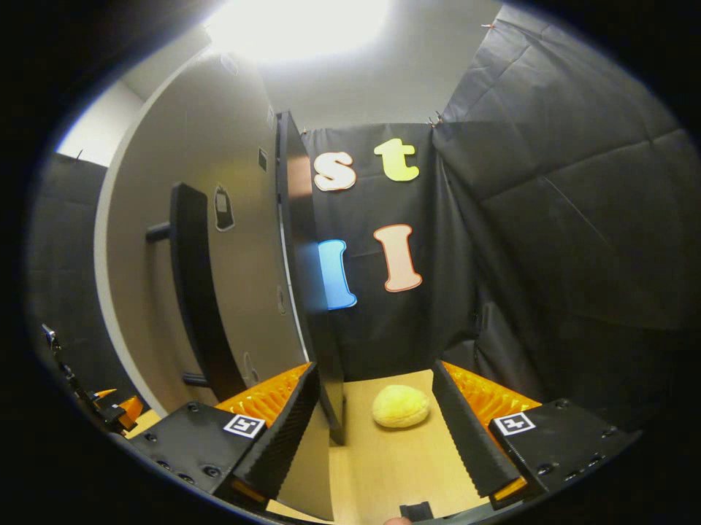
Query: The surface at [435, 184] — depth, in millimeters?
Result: 942 millimeters
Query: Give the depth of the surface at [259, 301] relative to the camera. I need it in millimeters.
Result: 266 millimeters
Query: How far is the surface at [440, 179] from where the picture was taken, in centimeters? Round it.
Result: 93 centimeters
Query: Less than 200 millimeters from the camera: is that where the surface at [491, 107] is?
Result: no
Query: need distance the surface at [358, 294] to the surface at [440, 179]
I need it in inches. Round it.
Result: 27 inches
